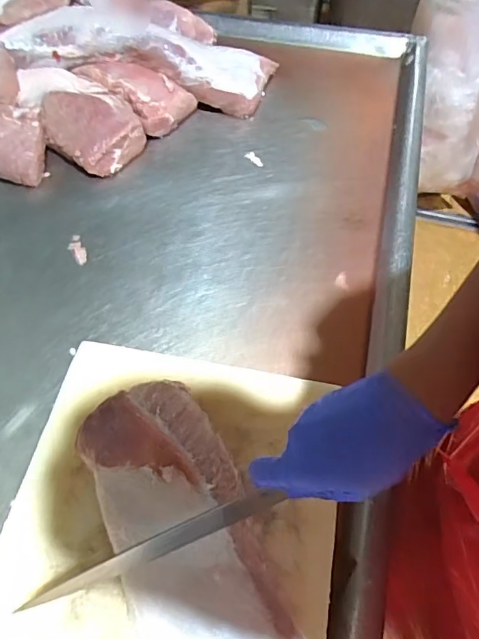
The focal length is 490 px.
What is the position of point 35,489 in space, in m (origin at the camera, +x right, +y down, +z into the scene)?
(-0.198, 0.165, 0.482)

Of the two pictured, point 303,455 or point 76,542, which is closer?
point 303,455

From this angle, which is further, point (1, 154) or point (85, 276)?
point (1, 154)

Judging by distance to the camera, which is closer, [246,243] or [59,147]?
[246,243]

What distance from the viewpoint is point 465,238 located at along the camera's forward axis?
1788mm

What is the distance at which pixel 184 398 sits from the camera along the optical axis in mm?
495

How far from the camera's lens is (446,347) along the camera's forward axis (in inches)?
13.73

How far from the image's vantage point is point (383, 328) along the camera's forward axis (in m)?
0.586

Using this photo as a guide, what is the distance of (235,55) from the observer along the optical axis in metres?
0.847

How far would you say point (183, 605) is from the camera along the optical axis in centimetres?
38.2

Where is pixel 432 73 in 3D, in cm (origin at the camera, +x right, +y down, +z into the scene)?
(53.5, -68.4, 133.9)

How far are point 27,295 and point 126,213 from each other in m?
0.182

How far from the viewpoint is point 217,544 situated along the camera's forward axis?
41.0 cm

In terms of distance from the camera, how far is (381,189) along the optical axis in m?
0.728

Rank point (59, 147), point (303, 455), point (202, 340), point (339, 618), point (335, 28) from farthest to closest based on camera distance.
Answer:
point (335, 28) > point (59, 147) > point (202, 340) > point (339, 618) > point (303, 455)

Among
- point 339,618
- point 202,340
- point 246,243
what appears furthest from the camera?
point 246,243

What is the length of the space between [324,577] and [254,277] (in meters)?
0.357

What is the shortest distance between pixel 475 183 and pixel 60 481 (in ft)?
5.542

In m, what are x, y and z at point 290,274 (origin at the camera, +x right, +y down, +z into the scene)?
(0.068, -0.060, 0.649)

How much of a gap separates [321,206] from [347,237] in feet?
0.227

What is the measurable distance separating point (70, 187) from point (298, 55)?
1.709 feet

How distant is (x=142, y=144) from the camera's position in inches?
30.23

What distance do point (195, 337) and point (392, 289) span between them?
25.3cm
